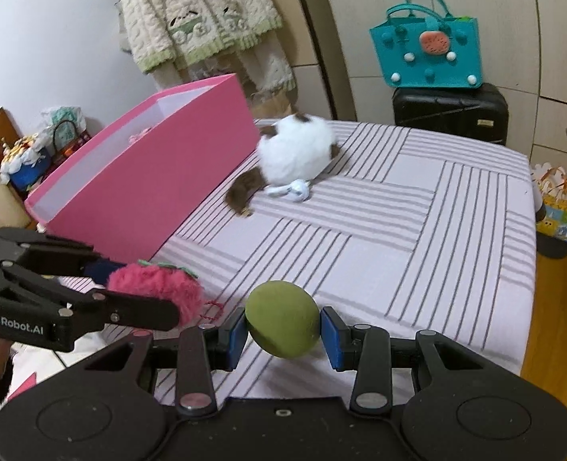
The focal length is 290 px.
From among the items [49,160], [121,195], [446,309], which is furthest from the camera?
[49,160]

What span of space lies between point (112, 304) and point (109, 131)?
38.1cm

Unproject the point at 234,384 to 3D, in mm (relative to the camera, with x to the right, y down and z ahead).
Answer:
(-32, 100, 174)

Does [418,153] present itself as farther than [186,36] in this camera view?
No

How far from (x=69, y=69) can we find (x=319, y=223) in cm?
148.3

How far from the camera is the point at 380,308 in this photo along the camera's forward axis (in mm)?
187

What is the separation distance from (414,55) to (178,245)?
768mm

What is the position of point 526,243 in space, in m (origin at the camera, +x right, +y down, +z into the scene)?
(0.196, 0.007, 0.181)

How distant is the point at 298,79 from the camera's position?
3.990ft

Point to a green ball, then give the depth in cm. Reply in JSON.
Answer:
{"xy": [282, 319], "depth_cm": 12.8}

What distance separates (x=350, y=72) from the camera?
3.137 ft

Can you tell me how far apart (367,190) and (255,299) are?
185mm

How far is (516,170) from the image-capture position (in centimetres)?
24.0

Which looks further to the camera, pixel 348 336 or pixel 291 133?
pixel 291 133

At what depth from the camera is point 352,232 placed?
0.799 ft

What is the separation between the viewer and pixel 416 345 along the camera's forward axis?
88 mm

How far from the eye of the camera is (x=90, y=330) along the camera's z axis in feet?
0.381

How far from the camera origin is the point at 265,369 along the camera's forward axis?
17.8 cm
